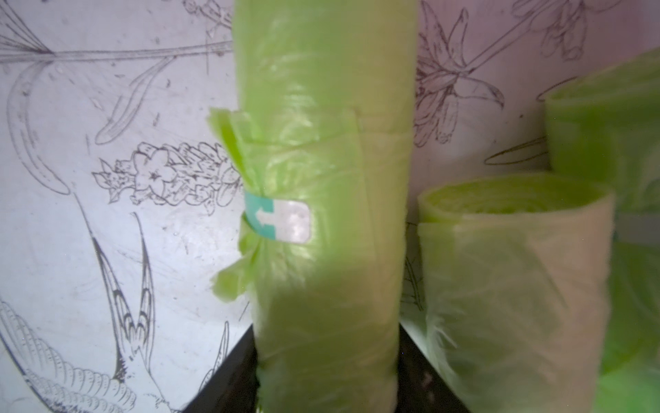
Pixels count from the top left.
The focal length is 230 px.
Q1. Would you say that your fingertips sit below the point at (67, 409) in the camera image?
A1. No

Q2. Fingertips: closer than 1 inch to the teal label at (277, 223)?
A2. No

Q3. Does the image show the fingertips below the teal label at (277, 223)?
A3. Yes

